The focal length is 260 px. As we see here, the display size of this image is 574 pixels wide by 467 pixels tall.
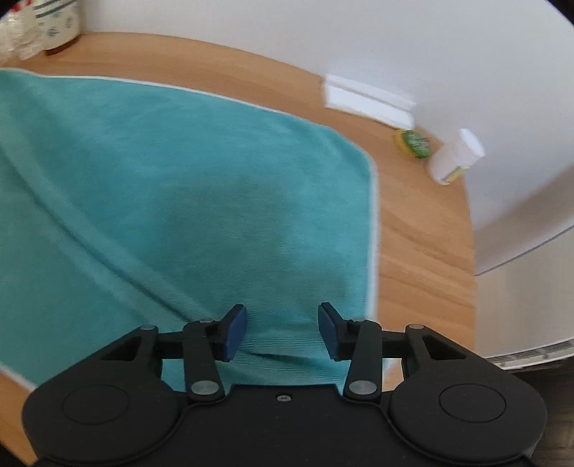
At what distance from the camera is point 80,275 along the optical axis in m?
0.127

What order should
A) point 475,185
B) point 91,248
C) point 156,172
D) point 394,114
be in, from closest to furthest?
point 91,248 < point 156,172 < point 394,114 < point 475,185

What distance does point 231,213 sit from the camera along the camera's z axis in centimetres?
16.8

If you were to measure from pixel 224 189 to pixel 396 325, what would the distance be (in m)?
0.149

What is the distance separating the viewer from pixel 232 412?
0.159 feet

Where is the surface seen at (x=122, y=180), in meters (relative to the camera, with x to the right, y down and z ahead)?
(-0.108, -0.046, 0.154)

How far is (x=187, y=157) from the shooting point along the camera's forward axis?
0.173 meters

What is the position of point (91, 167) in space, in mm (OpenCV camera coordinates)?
(-137, -58, 150)

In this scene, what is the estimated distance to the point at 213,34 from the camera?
0.253m

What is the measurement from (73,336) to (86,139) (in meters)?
0.148

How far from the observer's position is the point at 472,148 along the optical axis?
21.2 cm

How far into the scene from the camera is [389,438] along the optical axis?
0.129 feet

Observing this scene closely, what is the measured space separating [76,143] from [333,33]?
289 mm

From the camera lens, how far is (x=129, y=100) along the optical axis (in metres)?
0.179

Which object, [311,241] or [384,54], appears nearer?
[311,241]

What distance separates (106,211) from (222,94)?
5.58 inches

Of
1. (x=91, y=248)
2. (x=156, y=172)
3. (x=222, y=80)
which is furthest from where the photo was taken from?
(x=222, y=80)

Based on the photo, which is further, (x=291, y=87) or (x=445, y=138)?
(x=445, y=138)

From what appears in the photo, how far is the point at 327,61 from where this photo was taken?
0.866ft

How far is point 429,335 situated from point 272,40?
0.341 m

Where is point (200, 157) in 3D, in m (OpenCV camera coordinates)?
(-0.057, -0.064, 0.176)

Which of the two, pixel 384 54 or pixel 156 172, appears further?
pixel 384 54

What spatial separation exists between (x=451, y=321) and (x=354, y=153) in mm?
163
